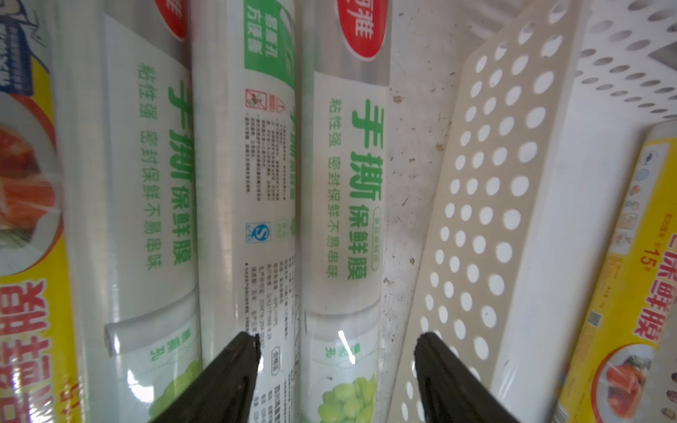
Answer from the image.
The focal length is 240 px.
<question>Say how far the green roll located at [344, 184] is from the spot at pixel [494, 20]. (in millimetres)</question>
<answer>177</answer>
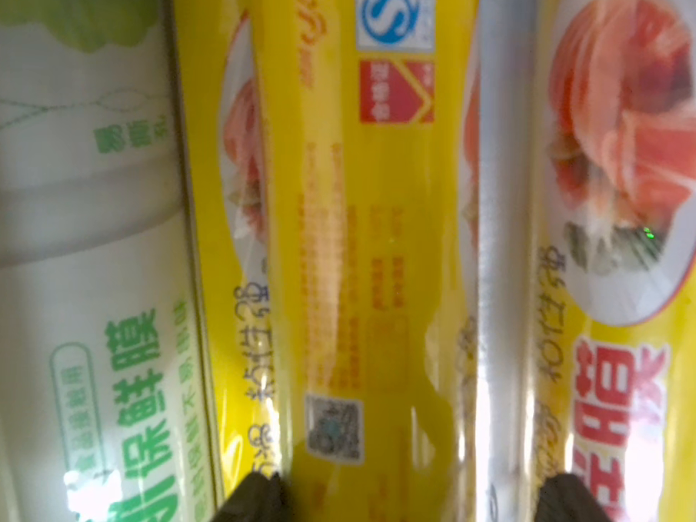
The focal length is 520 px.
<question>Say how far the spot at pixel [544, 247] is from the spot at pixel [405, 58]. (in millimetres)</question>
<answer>50</answer>
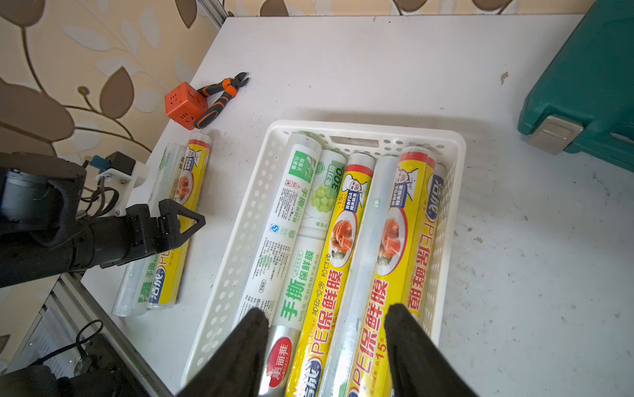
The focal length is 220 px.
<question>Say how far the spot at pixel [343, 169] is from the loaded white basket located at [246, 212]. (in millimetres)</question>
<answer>149</answer>
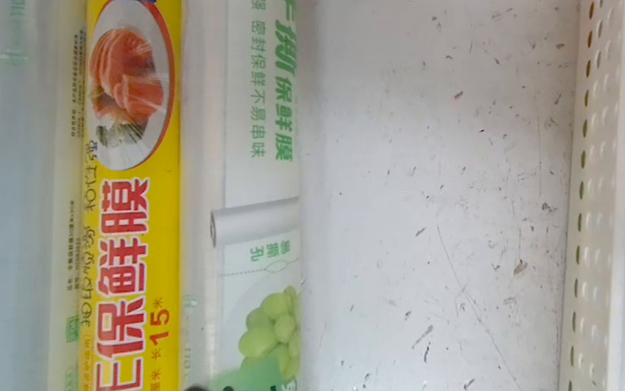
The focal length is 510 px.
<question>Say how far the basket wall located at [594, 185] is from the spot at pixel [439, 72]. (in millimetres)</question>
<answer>98</answer>
